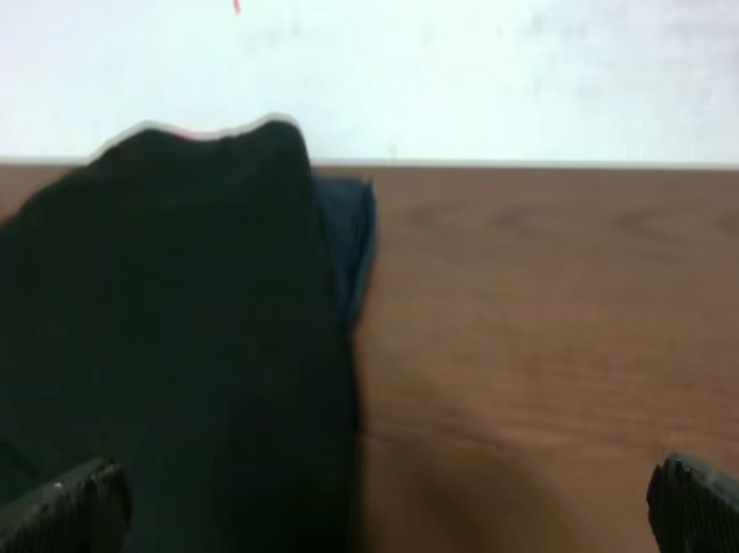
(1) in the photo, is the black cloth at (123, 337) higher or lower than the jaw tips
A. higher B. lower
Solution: A
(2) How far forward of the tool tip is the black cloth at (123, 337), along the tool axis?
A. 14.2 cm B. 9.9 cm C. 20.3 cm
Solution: C
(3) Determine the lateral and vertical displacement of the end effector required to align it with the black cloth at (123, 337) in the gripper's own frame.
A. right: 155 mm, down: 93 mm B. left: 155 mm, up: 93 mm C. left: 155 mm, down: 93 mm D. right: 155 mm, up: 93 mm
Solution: C
